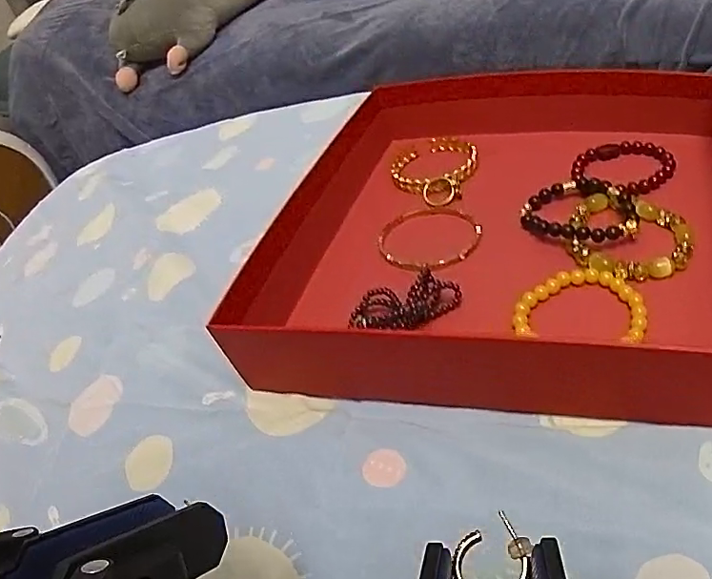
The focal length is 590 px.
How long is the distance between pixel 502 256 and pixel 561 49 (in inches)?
24.98

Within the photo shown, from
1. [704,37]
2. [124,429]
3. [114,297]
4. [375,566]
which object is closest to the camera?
[375,566]

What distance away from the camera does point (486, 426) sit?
9.45 inches

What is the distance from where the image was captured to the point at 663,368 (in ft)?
0.614

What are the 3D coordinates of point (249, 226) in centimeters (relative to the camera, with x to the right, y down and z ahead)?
(-7.9, -4.7, 42.9)

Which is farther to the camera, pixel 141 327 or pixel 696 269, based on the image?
pixel 141 327

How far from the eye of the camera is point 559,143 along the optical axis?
1.246 feet

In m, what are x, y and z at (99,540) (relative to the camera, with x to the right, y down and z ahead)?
(-0.072, 0.061, 0.139)

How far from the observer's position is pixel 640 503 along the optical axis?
0.191 metres

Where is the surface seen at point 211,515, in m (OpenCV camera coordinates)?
(-0.041, 0.058, 0.148)

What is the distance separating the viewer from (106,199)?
590 mm

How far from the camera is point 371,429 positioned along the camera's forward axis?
0.260 meters

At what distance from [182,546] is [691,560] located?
0.557ft

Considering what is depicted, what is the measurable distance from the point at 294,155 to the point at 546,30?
20.58 inches

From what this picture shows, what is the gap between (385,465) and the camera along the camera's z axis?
244 mm

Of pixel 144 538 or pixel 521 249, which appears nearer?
pixel 144 538

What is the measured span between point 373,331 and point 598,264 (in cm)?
12.5

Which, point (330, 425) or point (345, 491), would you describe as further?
point (330, 425)

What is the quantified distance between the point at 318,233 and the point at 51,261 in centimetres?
33.9

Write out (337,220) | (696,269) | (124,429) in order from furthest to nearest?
(337,220)
(124,429)
(696,269)

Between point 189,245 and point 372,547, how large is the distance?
29.2cm

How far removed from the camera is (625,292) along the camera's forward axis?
10.25 inches

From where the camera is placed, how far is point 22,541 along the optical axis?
12.9 cm
